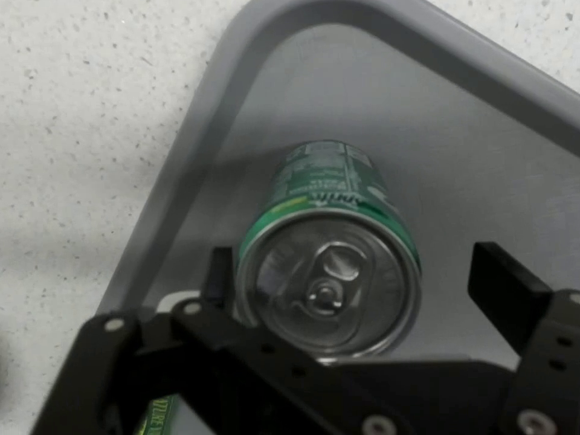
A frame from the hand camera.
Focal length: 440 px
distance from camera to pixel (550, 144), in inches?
8.3 inches
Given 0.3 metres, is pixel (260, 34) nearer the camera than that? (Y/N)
Y
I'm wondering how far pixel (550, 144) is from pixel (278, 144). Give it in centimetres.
12.8 centimetres
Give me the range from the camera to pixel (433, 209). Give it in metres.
0.228 metres
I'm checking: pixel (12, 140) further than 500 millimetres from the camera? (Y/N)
N
